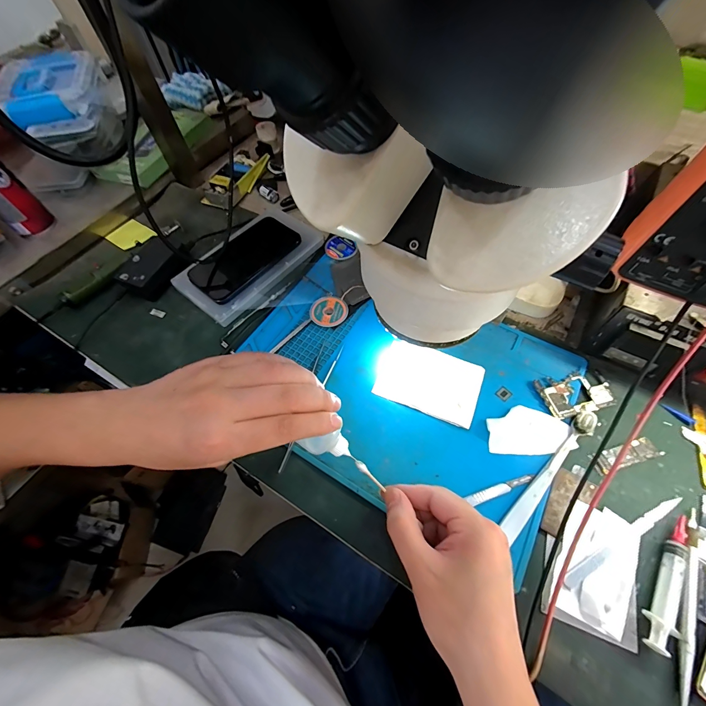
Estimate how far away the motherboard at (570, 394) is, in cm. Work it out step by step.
Opposite edges: (542, 400), (610, 387)
Real size across the line of sight ≈ 7.1 cm
Size in the image = sqrt((610 - 542)^2 + (400 - 387)^2) = 69 px
Focal length ≈ 320 px
Depth = focal length * real size / size in the image = 320 * 7.1 / 69 = 32.9 cm
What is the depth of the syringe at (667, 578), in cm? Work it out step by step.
Opposite edges: (681, 515), (664, 656)
Real size across the line of sight ≈ 11.1 cm
Size in the image = sqrt((681 - 664)^2 + (656 - 515)^2) = 142 px
Depth = focal length * real size / size in the image = 320 * 11.1 / 142 = 25.0 cm
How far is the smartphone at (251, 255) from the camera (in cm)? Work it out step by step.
Opposite edges: (201, 291), (285, 225)
Real size across the line of sight ≈ 14.4 cm
Size in the image = sqrt((285 - 201)^2 + (291 - 225)^2) = 107 px
Depth = focal length * real size / size in the image = 320 * 14.4 / 107 = 43.1 cm
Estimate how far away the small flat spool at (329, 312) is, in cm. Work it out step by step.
Opposite edges: (309, 312), (348, 312)
Real size across the line of sight ≈ 4.9 cm
Size in the image = 348 - 309 = 39 px
Depth = focal length * real size / size in the image = 320 * 4.9 / 39 = 40.2 cm
